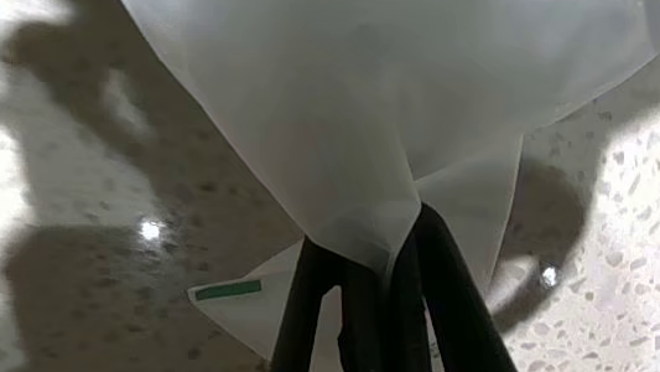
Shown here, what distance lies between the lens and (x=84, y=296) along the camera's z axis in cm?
17.4

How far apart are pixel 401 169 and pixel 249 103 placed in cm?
2.4

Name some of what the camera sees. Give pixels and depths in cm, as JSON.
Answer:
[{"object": "small flat white packet", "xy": [369, 77], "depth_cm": 11.7}]

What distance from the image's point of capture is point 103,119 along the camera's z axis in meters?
0.155

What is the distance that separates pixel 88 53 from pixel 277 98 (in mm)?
49

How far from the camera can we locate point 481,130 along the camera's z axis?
4.89 inches

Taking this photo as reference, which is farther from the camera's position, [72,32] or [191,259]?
[191,259]

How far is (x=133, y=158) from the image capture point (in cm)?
15.9

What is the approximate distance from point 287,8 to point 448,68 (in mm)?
24

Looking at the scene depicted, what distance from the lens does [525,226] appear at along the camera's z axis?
0.177 metres

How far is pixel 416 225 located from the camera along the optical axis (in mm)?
122

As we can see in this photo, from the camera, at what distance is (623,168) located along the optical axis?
173 millimetres

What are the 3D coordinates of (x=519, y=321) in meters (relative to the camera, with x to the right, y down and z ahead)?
(0.044, 0.032, 0.190)

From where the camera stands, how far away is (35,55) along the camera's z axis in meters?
0.148

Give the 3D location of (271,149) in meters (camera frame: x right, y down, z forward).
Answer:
(-0.009, -0.005, 0.120)

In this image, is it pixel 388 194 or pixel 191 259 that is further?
pixel 191 259

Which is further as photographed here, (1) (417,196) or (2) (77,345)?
(2) (77,345)
